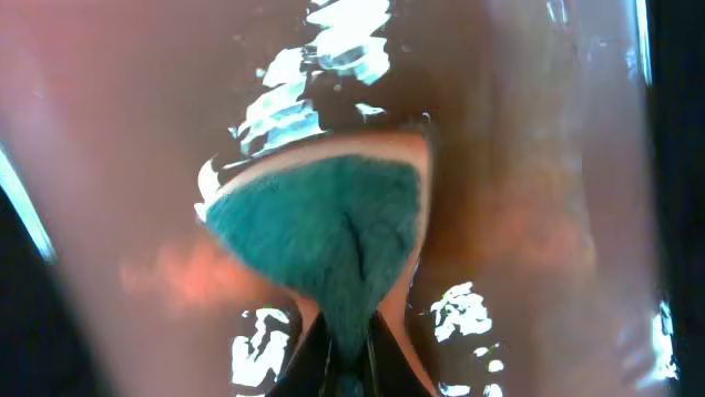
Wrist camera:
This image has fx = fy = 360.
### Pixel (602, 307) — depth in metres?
about 0.109m

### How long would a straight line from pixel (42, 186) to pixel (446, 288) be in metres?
about 0.122m

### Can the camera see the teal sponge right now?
yes

